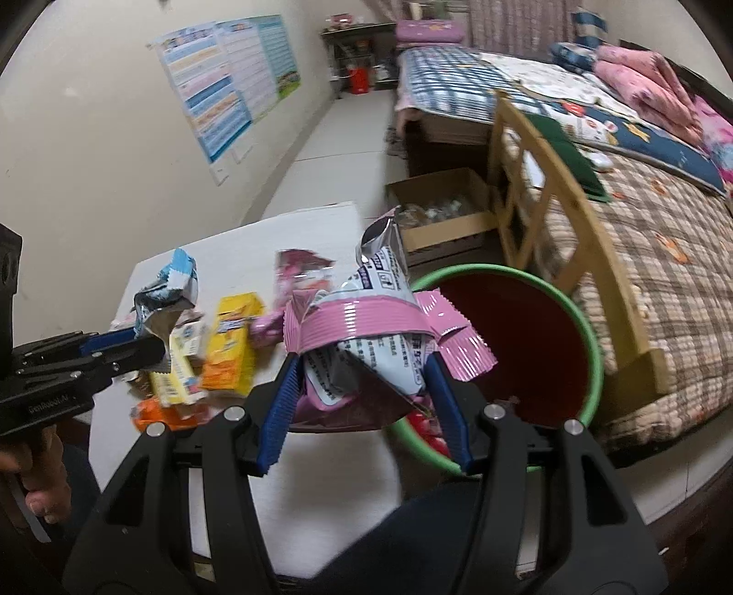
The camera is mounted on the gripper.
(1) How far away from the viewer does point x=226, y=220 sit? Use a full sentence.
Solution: Measured from the camera, point x=226, y=220 is 103.8 centimetres away.
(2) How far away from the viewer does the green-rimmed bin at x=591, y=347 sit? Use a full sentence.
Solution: Measured from the camera, the green-rimmed bin at x=591, y=347 is 22.7 centimetres away.
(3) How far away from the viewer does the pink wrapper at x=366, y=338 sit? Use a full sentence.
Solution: Measured from the camera, the pink wrapper at x=366, y=338 is 10.3 centimetres away.
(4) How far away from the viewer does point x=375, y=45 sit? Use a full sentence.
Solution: Measured from the camera, point x=375, y=45 is 200.8 centimetres away.
